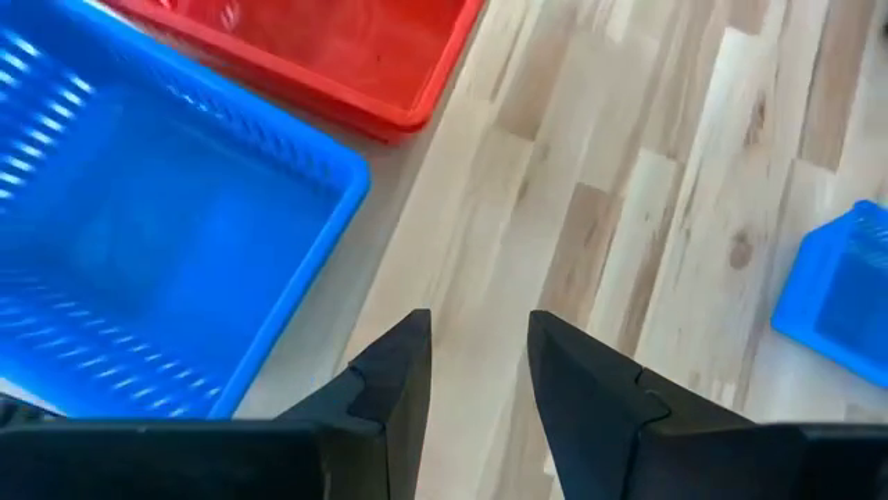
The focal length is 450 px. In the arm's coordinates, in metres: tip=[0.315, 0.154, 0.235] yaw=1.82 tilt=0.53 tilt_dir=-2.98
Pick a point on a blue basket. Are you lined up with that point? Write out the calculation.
Blue basket: at (849, 275)
Spot straight below the gripper: (444, 335)
Gap right in the image ≈ 0.351 m
Gap up in the image ≈ 0.050 m
Image right, in the arm's axes = (cos(yaw), sin(yaw)) = (cos(1.82), sin(1.82)) = (-0.247, 0.969)
Image up, in the arm's axes = (-sin(yaw), cos(yaw)) = (-0.969, -0.247)
Move = gap right * image right + gap up * image up = 0.351 * (-0.247, 0.969) + 0.050 * (-0.969, -0.247) = (-0.135, 0.328) m
Target = tip + move = (0.315, 0.154) + (-0.135, 0.328) = (0.180, 0.482) m
Length of the move = sqrt((-0.135)^2 + 0.328^2) = 0.355 m
Lined up (within 0.02 m)? 0.355 >= 0.02, so no
